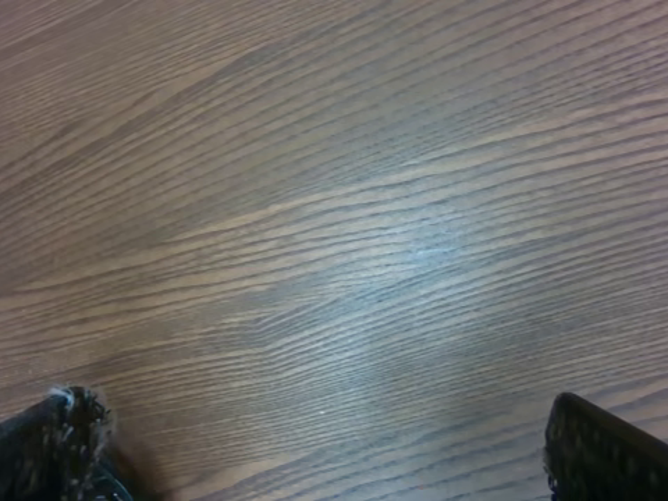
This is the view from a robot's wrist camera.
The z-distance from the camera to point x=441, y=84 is 299 mm.
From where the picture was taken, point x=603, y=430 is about 78 mm away.
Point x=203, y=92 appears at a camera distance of 339 mm.
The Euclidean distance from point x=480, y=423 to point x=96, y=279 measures 287 mm.
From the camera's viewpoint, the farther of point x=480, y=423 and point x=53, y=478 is point x=480, y=423.
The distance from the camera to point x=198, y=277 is 320 mm.
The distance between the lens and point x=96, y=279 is 339 mm.
